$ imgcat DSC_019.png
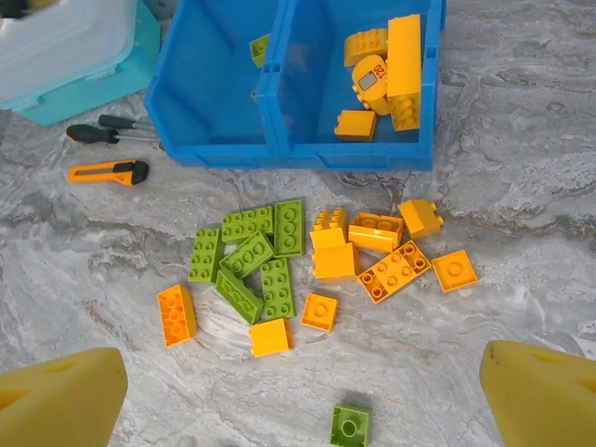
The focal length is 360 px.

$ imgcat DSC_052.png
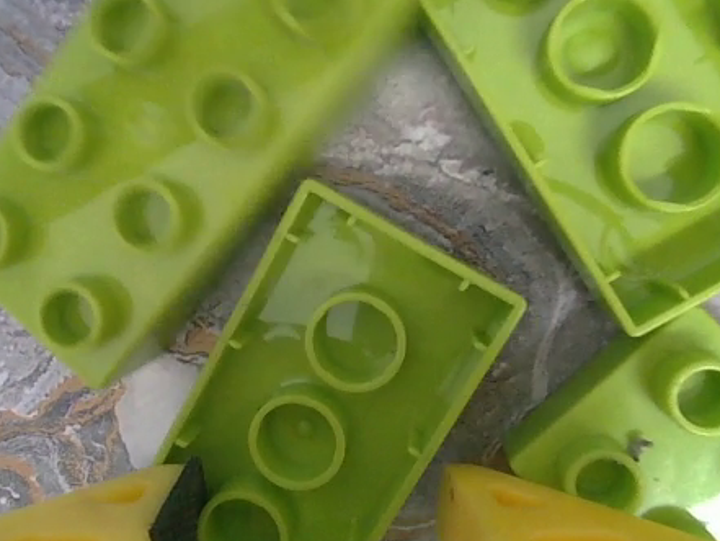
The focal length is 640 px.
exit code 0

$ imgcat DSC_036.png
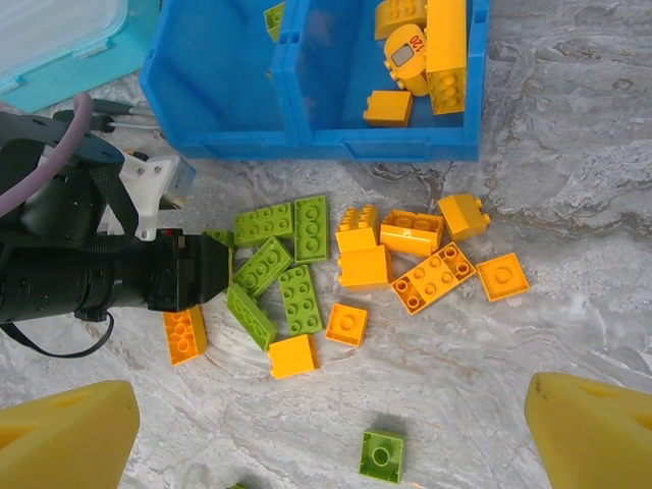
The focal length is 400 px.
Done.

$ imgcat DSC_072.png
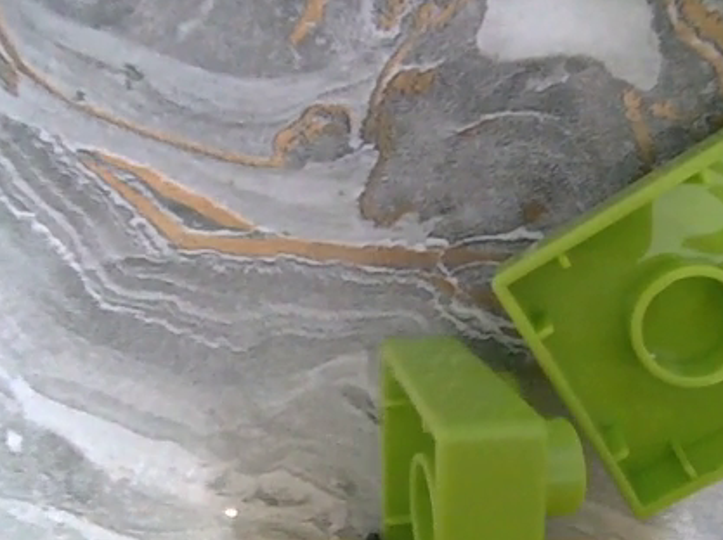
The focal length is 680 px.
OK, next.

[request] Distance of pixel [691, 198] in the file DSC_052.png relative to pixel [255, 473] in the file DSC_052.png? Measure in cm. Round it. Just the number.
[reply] 7
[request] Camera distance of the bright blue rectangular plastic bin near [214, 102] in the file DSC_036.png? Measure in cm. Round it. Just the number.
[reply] 46
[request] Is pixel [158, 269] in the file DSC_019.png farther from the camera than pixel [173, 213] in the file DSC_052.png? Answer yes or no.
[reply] yes
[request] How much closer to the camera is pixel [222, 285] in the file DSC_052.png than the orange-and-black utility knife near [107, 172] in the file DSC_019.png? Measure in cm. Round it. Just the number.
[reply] 43
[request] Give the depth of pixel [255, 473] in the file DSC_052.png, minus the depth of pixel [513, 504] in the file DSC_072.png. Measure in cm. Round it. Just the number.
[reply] 3
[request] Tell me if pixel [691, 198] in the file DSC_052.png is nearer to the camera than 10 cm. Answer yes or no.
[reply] yes
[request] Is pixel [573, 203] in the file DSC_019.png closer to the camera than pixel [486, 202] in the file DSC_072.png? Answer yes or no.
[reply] no
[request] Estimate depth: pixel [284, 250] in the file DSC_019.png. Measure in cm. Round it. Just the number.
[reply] 40
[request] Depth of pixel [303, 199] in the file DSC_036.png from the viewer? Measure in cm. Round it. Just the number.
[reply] 39
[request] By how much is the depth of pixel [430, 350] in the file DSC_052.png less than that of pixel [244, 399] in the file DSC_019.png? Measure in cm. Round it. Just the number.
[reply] 29
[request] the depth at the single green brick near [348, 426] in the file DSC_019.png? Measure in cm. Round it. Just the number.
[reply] 32
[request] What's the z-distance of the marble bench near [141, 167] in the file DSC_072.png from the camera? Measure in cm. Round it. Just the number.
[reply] 9
